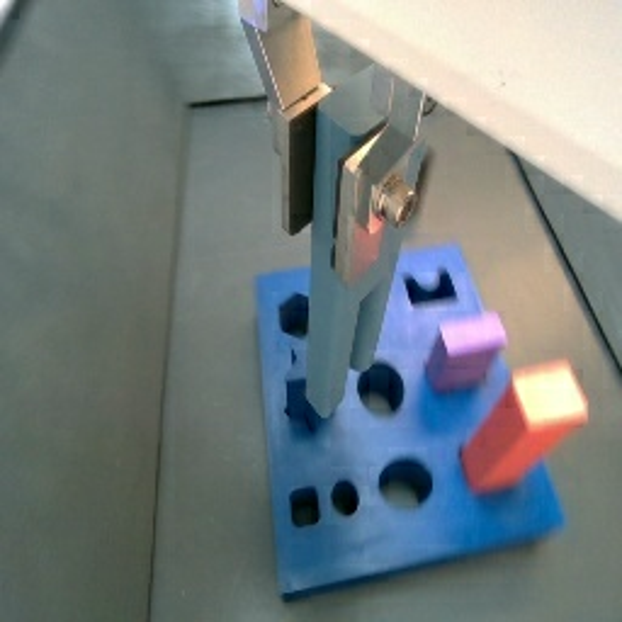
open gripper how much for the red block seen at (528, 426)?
roughly 4.5 centimetres
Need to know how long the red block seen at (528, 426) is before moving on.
roughly 10.6 centimetres
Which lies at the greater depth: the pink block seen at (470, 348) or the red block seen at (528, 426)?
the pink block
